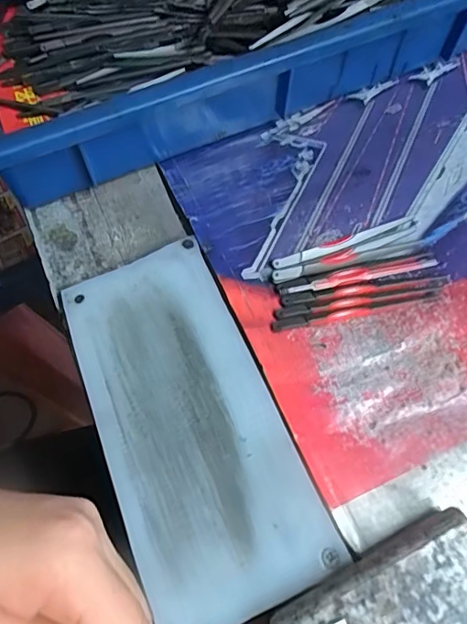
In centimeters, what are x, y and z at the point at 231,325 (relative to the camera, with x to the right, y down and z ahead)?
(-0.2, 0.7, 30.8)

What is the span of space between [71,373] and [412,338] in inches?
19.19

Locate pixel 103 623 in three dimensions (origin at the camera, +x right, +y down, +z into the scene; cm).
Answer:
(-4.5, 10.4, 18.5)

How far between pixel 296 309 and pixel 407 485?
0.108 meters

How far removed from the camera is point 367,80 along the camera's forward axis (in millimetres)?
380

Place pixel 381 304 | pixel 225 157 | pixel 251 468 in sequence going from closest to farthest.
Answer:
1. pixel 251 468
2. pixel 381 304
3. pixel 225 157

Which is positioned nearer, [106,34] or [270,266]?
[270,266]

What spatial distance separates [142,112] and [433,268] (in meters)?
0.207

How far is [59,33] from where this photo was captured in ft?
1.257

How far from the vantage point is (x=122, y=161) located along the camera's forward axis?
1.151ft

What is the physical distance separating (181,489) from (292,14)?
33.4cm

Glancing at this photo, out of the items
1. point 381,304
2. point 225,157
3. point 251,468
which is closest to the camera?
point 251,468

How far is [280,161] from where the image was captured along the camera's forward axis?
365 mm

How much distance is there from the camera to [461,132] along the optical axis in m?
0.378

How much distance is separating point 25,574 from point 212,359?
0.147 meters

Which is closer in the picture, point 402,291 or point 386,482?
point 386,482

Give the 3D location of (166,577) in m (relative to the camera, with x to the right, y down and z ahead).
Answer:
(-0.032, 0.123, 0.256)

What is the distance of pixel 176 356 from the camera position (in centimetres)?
29.7

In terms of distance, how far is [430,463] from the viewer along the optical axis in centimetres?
28.3

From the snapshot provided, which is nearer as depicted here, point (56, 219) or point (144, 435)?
point (144, 435)

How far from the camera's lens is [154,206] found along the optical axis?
0.351 m

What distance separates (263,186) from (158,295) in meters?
0.112

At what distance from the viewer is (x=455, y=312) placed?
1.044 feet
